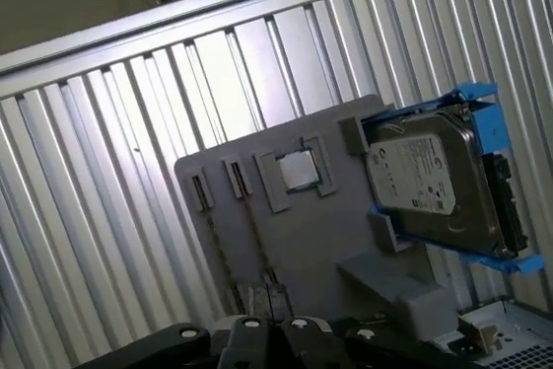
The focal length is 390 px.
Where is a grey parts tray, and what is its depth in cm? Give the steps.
Pixel: (284, 186)
Edge pixels: (276, 127), (340, 315)
Size in the image = sqrt((340 - 276)^2 + (315 - 127)^2) = 199 px
Physical size ≈ 19.3 cm
Distance from the camera = focal length * physical size / size in the image = 390 * 19.3 / 199 = 37.8 cm
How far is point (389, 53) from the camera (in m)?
0.377
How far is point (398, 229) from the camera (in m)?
0.347
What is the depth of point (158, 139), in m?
0.360
